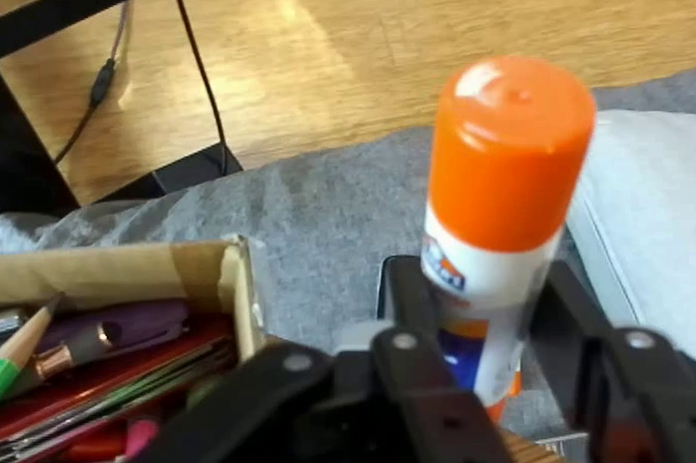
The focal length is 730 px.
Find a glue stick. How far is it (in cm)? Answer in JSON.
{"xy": [517, 107], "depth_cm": 12.4}
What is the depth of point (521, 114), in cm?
12.3
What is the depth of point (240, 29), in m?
1.538
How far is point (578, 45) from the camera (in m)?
1.603
